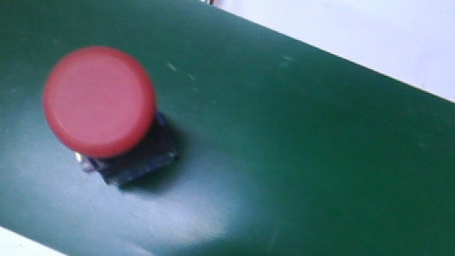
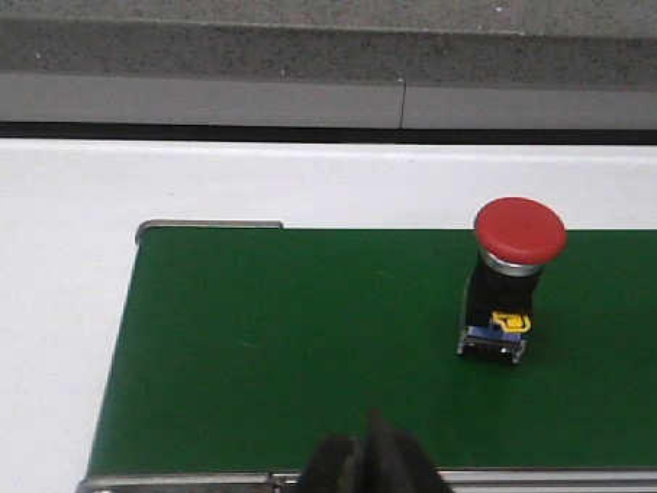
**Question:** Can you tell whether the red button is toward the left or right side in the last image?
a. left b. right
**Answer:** b.

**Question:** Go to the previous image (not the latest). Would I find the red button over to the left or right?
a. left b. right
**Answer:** a.

